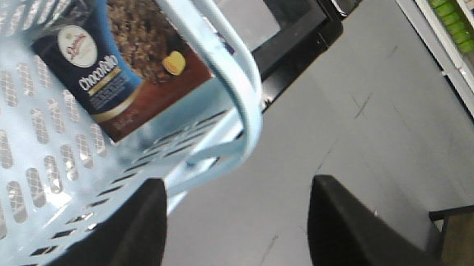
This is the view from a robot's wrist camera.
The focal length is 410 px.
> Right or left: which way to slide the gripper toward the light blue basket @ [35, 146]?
left
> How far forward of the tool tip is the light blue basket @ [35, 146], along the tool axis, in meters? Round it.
0.23
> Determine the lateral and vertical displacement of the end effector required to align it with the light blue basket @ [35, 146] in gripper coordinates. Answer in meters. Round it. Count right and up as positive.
[-0.18, -0.10]
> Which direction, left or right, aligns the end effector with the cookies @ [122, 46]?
left
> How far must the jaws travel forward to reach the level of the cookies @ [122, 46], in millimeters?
259
